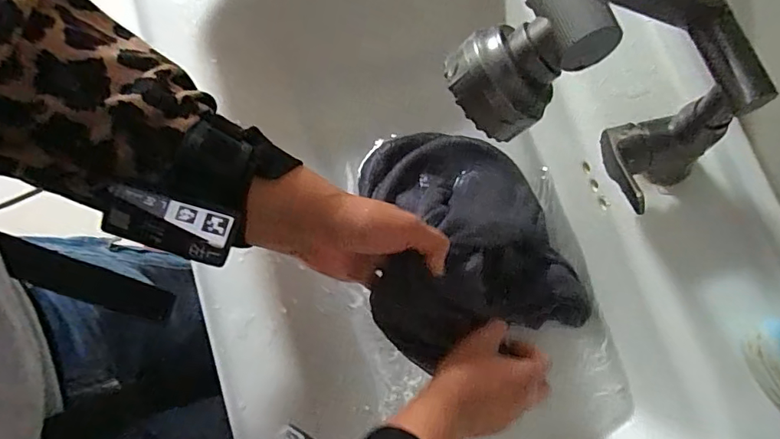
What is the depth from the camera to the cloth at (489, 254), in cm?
49.6
